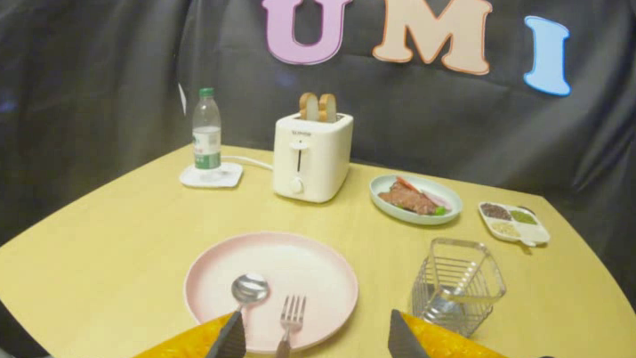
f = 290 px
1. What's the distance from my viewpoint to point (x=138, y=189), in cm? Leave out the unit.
57.0
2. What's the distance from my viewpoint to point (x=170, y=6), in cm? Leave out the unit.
78.7
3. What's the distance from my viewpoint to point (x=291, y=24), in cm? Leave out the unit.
80.5
